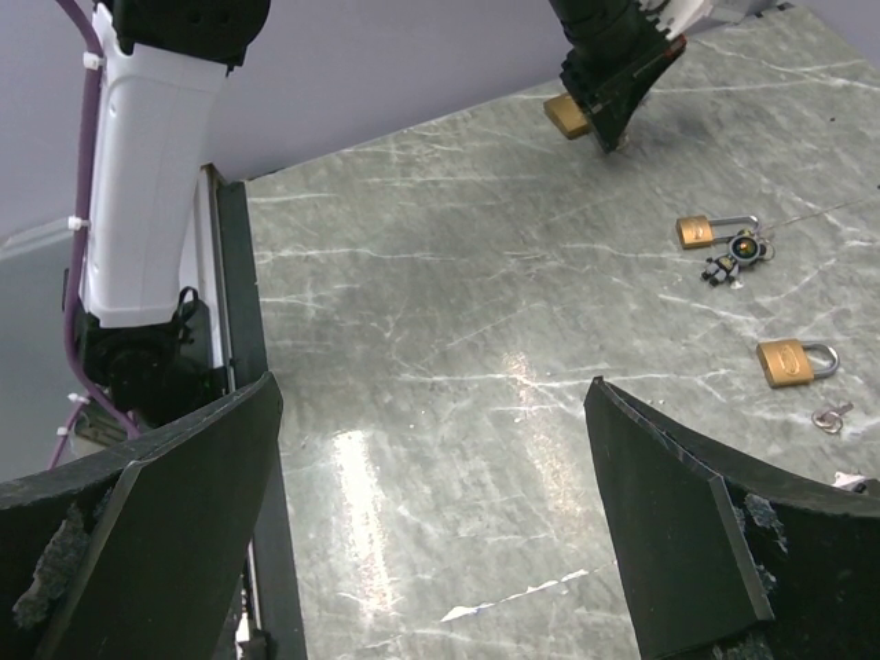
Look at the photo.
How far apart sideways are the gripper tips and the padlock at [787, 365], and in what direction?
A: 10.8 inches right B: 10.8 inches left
A
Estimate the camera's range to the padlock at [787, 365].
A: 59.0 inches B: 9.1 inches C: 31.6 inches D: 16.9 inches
D
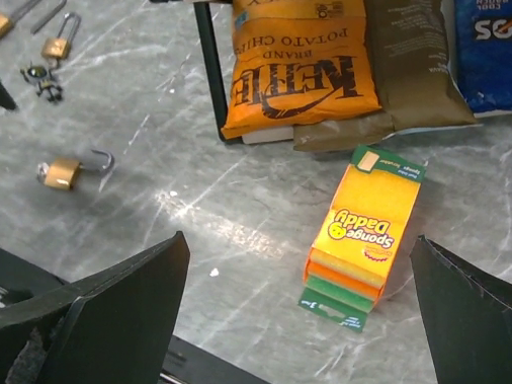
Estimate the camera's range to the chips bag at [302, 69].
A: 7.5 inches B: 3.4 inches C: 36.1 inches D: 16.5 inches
D
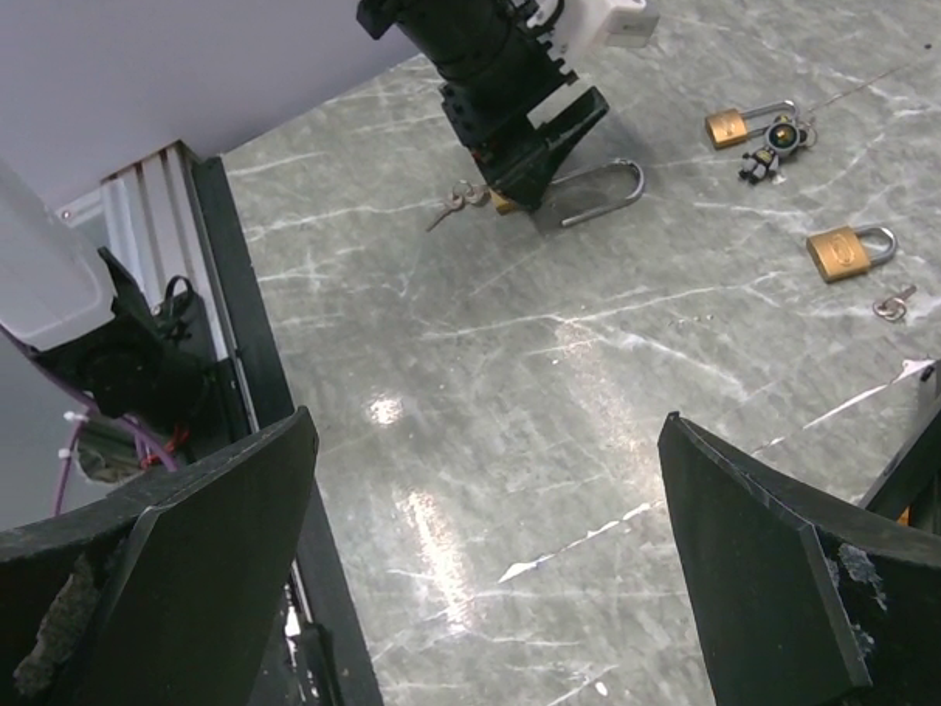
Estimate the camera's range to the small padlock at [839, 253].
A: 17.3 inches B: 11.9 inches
A
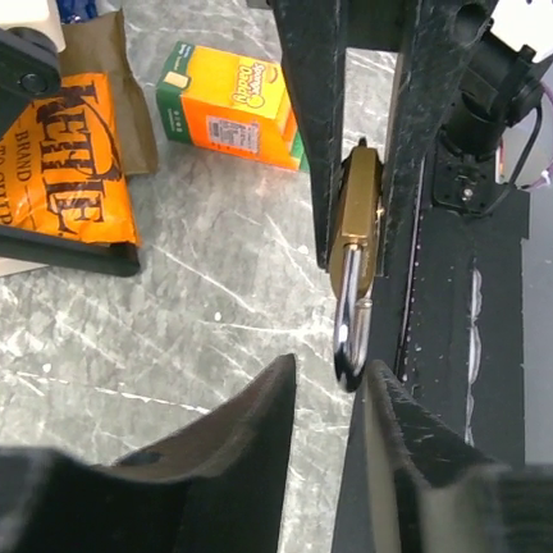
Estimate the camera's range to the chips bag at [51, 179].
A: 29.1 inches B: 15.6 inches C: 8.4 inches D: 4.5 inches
B
